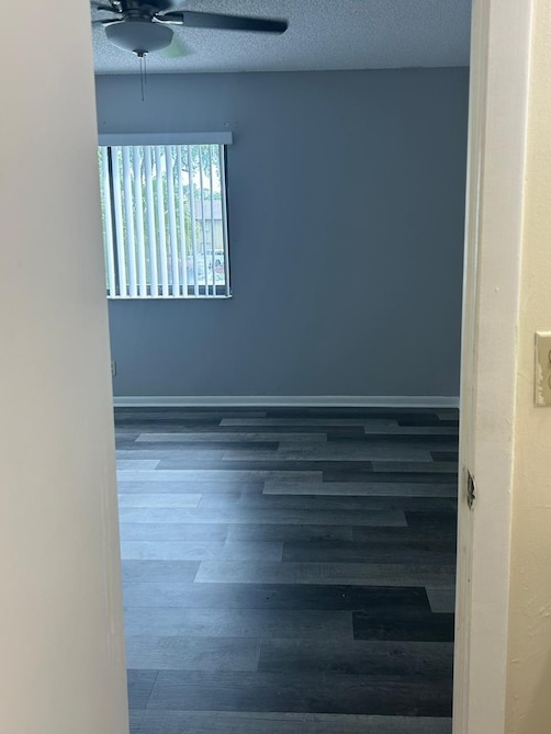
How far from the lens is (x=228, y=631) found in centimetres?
220

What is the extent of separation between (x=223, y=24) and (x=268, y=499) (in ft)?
7.69

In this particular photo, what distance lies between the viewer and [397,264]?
15.5 feet

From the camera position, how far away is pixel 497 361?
975mm

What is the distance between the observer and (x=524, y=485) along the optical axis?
1.02 metres

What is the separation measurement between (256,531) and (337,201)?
8.90ft

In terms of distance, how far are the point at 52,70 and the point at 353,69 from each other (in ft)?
13.9

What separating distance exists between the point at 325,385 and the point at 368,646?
2.97 m

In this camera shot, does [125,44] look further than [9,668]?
Yes

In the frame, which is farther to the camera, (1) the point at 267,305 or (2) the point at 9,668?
(1) the point at 267,305

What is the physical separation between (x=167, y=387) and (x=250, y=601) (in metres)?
2.90

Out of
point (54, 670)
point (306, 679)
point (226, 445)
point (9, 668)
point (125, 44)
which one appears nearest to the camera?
point (9, 668)

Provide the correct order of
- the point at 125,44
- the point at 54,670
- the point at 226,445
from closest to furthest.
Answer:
the point at 54,670, the point at 125,44, the point at 226,445

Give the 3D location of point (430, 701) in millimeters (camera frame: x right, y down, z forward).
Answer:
(452, 970, 1846)

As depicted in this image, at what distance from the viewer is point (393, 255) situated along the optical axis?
15.5ft

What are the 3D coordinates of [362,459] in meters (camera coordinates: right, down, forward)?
(0.54, 0.56, 3.84)

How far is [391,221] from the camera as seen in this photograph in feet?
15.3

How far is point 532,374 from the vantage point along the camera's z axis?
987mm

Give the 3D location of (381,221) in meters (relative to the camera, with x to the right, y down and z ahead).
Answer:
(0.81, -1.11, 4.67)

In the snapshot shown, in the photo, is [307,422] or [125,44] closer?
[125,44]

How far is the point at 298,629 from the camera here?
2202 millimetres

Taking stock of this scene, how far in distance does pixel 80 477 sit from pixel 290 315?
403 centimetres

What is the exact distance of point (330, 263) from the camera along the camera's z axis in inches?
187
